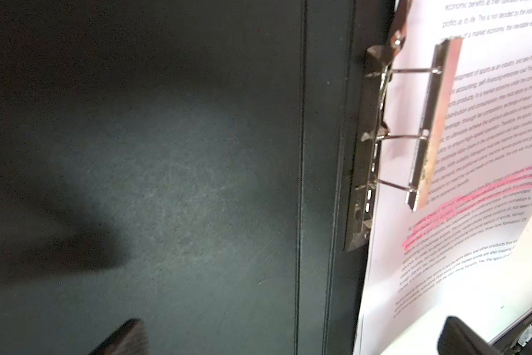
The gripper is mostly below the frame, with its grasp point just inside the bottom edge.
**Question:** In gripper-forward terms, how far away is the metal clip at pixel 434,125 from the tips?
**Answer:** About 0.055 m.

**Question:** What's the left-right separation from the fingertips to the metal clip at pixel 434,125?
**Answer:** Right 0.061 m.

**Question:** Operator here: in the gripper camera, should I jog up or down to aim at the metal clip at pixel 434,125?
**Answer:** Up.

